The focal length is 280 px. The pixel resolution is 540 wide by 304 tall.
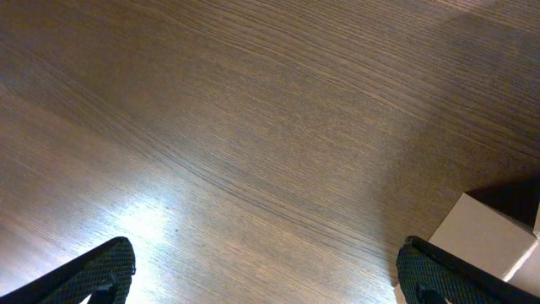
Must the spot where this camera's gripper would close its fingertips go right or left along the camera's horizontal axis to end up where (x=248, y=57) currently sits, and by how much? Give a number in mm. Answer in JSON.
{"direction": "left", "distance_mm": 25}

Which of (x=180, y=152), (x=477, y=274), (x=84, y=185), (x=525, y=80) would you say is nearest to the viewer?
(x=477, y=274)

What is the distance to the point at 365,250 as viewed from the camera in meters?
0.311

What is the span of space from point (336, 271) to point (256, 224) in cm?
10.9

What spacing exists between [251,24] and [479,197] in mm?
299

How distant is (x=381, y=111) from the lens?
284 millimetres

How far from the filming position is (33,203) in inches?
16.45

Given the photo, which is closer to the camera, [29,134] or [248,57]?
[248,57]

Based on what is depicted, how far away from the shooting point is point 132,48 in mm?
338

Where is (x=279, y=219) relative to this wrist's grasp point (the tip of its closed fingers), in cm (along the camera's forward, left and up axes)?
(23.4, -1.1, -4.6)

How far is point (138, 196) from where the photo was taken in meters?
0.370

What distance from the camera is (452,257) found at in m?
0.075

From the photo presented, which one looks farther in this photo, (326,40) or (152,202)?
(152,202)

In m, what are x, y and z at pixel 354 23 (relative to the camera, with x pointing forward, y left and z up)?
(0.277, -0.085, 0.132)

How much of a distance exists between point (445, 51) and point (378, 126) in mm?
93

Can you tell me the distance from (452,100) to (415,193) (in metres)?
0.100

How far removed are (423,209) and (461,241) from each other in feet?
0.171

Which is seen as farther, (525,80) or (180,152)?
(180,152)

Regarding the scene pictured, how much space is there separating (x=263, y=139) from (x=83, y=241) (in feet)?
1.064

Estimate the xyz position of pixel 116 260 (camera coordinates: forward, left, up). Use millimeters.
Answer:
(84, 48, -33)

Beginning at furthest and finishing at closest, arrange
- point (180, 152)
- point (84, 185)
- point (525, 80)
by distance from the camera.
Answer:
point (84, 185) → point (180, 152) → point (525, 80)

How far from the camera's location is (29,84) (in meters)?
0.383

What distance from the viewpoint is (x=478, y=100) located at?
26.3 cm

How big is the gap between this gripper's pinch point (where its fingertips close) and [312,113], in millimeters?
224

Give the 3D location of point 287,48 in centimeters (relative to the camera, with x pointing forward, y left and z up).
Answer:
(29.6, -1.7, 11.3)

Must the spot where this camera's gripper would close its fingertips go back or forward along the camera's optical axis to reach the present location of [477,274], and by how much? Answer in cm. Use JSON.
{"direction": "back", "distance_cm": 3.0}

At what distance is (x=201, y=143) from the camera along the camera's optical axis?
33.7 cm
